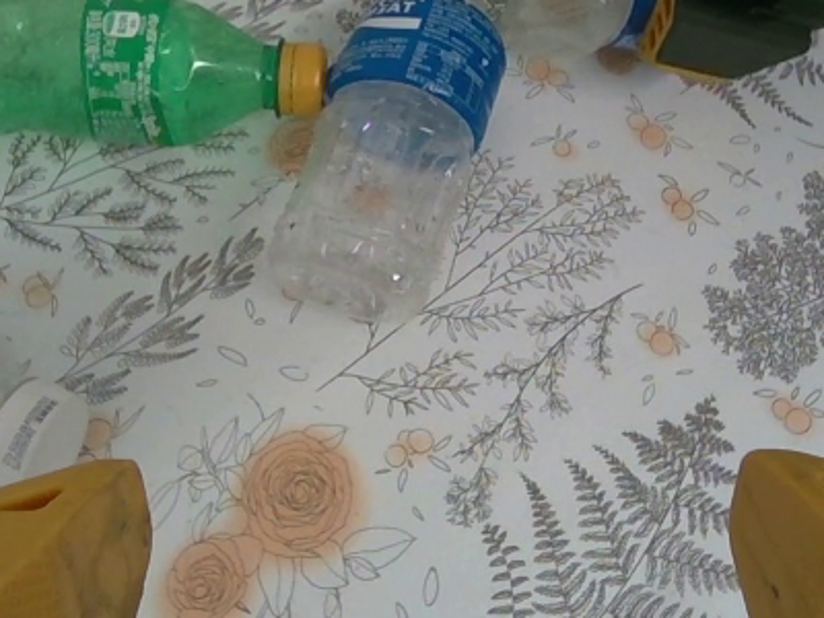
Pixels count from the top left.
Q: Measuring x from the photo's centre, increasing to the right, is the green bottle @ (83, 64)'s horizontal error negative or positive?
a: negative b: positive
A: a
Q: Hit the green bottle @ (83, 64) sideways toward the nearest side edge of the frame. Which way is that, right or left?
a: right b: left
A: b
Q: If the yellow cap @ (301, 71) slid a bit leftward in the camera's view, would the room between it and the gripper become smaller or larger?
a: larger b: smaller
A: a
